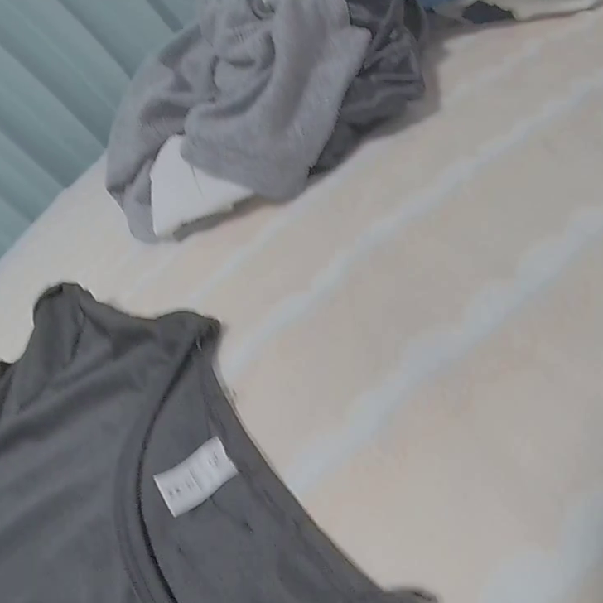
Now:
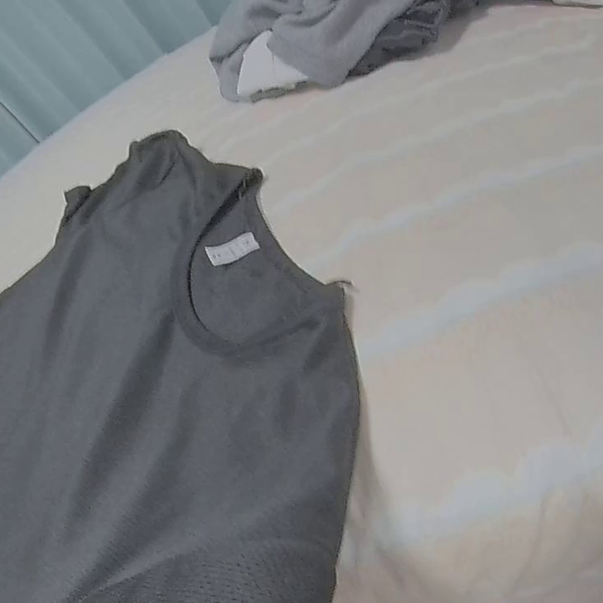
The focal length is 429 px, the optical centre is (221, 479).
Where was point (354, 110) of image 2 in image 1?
[354, 233]
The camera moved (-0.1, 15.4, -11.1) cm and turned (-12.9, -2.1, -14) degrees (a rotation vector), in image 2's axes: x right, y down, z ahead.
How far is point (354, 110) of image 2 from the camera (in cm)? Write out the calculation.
Same point in image 1: (354, 233)
Lens distortion: too large to triangulate
Depth ≈ 27.0 cm
